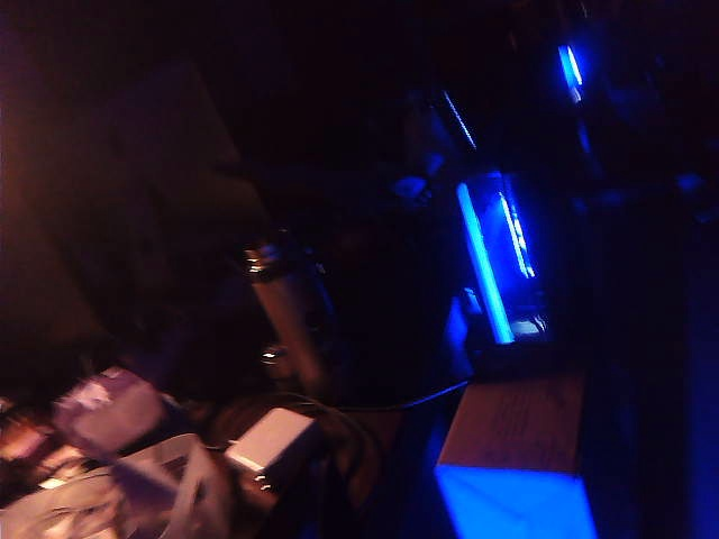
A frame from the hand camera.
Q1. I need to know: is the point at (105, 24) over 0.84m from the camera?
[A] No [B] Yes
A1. B

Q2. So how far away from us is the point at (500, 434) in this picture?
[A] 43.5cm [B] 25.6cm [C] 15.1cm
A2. A

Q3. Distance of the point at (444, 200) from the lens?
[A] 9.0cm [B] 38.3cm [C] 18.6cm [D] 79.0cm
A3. D

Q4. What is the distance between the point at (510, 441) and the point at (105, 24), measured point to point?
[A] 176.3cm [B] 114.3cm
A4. B

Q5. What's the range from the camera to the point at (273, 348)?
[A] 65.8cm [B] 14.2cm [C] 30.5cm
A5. A

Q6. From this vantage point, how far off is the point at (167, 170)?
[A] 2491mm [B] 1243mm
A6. B

